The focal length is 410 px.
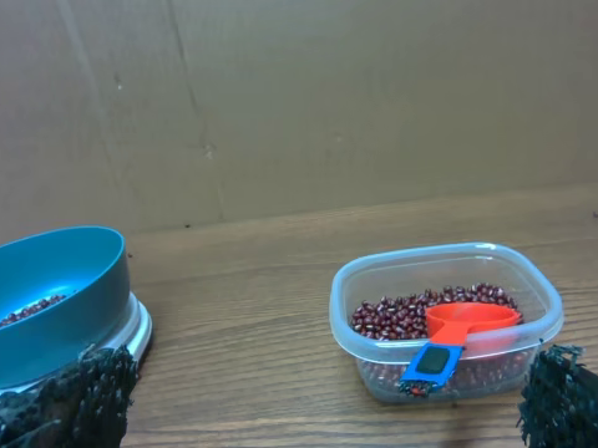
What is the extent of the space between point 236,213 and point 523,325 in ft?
1.56

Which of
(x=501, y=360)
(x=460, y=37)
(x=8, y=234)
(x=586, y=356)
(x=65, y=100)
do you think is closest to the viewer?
(x=501, y=360)

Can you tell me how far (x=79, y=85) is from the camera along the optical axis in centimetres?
57.9

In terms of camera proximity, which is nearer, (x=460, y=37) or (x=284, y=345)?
(x=284, y=345)

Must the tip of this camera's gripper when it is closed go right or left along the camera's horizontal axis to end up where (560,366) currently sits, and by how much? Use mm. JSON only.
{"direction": "right", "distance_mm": 46}

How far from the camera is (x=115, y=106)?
58.8 cm

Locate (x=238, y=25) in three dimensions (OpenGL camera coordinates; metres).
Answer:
(-0.077, 0.258, -0.530)

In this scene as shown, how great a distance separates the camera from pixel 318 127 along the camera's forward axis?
57.9 cm

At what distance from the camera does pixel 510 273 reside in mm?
317

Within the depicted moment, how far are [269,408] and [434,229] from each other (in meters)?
0.32

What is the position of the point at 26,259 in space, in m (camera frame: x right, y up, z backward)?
(-0.267, -0.035, -0.421)

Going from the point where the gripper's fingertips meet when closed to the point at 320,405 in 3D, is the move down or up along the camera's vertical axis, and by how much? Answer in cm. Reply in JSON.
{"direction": "down", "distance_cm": 10.4}

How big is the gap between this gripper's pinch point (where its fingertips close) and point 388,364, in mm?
172

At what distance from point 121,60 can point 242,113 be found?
0.562ft

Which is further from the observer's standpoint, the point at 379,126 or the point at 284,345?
the point at 379,126

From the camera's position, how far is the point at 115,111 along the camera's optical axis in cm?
59.2

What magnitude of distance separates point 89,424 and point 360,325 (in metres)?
0.27

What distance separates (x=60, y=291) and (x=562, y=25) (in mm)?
677

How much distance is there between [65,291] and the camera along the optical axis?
1.414ft

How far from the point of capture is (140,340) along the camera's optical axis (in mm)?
383

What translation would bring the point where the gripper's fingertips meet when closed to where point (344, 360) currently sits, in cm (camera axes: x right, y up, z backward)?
(3.1, -8.3, -25.1)

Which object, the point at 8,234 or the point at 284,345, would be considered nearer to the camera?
the point at 284,345

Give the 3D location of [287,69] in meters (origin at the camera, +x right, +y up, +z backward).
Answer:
(-0.015, 0.210, -0.549)

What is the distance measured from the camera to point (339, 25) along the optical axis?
1.706 feet

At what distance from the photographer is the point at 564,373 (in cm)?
7.6

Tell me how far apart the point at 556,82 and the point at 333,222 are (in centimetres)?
36.7

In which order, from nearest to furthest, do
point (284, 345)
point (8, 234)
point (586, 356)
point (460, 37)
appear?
1. point (586, 356)
2. point (284, 345)
3. point (460, 37)
4. point (8, 234)
